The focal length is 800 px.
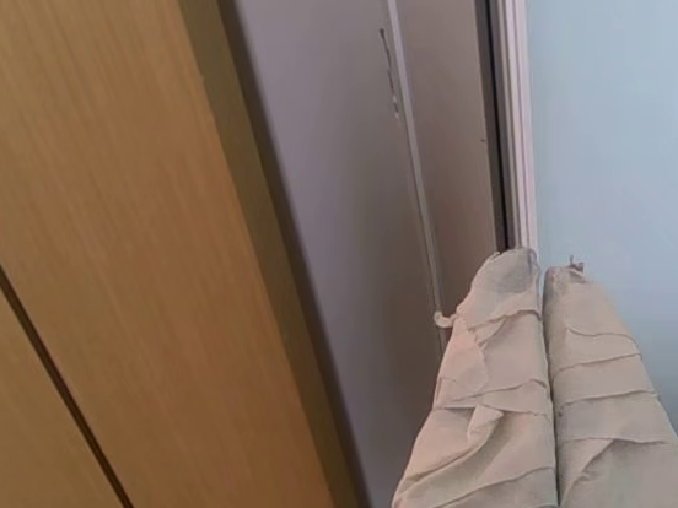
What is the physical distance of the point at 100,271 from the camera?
1.565 feet

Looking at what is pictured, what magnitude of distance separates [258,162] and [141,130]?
6.6 cm

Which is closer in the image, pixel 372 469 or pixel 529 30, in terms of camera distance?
pixel 529 30

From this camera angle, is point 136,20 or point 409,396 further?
point 409,396

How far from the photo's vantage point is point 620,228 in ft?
1.76

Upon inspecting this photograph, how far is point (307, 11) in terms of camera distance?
1.566 ft

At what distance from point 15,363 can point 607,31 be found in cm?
41.8

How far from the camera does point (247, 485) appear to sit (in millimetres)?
571

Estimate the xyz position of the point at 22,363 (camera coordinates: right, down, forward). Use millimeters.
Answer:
(-196, 70, 535)

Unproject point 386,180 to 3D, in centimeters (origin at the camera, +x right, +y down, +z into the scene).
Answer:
(3.2, -4.7, 53.1)

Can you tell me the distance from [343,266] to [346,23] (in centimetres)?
17.4

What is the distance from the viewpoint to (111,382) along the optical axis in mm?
532

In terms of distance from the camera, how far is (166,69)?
1.294ft

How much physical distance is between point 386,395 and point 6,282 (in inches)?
11.39

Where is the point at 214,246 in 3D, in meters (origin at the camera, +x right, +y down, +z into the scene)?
(-0.066, -0.003, 0.450)

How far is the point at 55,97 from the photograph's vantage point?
0.42 meters

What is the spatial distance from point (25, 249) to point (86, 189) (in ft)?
0.21

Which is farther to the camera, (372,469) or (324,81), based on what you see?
(372,469)

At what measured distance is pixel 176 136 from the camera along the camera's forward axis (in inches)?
16.33

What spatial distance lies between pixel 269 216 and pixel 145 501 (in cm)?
26.2

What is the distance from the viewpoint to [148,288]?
478mm
